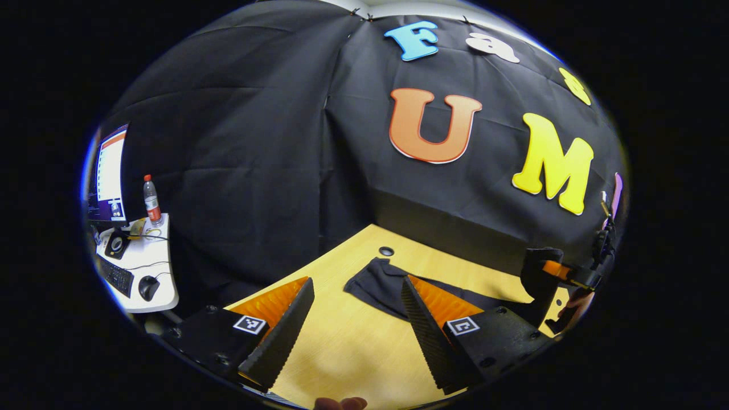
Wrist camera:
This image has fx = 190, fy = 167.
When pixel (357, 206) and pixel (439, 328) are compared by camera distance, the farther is pixel (357, 206).
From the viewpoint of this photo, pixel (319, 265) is 470 millimetres away.
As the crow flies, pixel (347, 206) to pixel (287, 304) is 687 millimetres.
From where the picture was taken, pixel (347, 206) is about 778 millimetres away.
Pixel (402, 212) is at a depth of 649 millimetres.
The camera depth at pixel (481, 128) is 429 millimetres.
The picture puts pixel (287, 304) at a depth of 95 millimetres.
